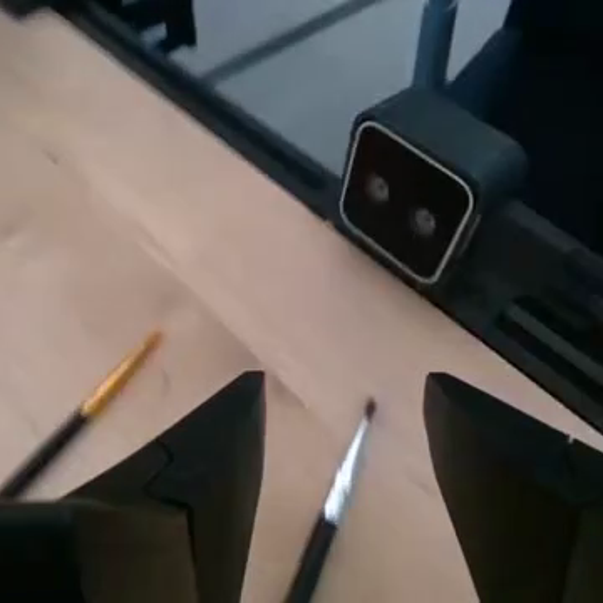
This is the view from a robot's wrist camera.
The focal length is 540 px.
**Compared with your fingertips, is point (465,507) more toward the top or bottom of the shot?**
bottom

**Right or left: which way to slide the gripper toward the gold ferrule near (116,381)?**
left

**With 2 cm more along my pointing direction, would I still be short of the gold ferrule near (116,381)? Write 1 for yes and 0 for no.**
1

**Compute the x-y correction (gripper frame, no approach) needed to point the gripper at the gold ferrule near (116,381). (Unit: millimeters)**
left 67, then down 23

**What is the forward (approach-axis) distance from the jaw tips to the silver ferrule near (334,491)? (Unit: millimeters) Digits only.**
29

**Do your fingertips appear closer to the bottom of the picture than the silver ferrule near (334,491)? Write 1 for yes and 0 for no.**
0

